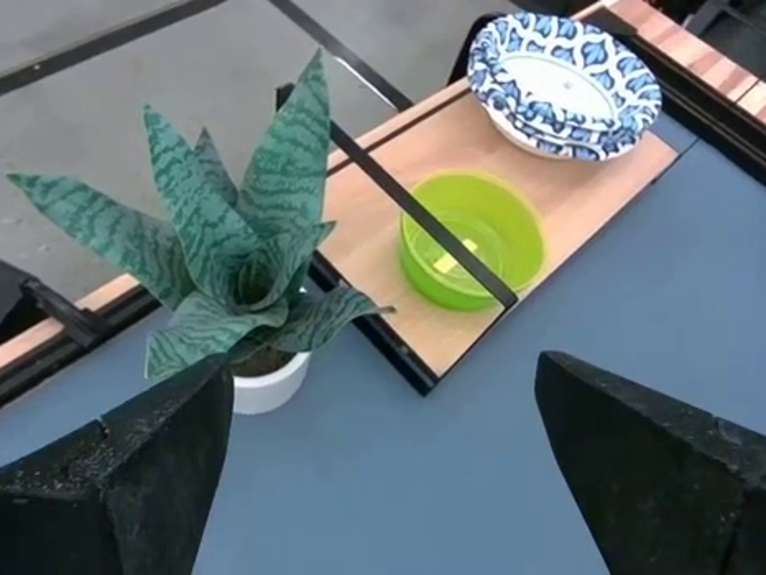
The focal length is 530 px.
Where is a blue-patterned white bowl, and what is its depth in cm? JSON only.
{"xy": [564, 79], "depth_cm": 63.6}
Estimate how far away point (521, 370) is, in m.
0.49
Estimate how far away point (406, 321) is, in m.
0.44
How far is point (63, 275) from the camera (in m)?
1.37
